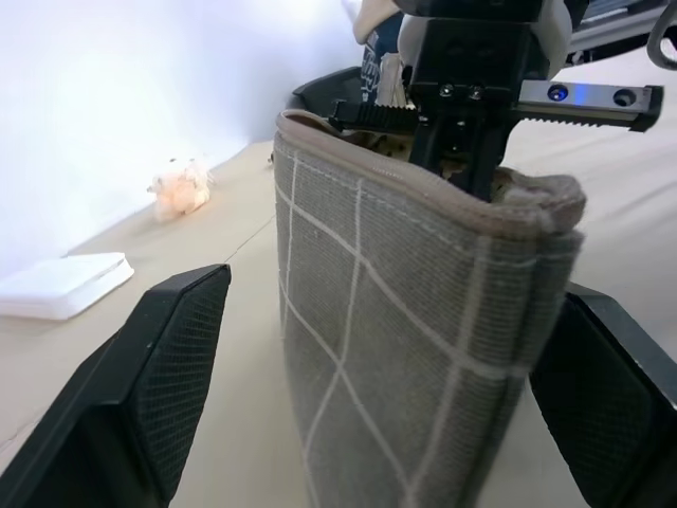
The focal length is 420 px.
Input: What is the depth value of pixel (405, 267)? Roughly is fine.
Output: 3 inches
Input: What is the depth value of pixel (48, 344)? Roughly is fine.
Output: 14 inches
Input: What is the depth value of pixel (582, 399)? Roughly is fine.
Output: 3 inches
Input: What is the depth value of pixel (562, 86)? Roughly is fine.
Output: 5 inches
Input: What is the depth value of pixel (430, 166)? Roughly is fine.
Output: 6 inches
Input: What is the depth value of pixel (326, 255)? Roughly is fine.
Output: 5 inches
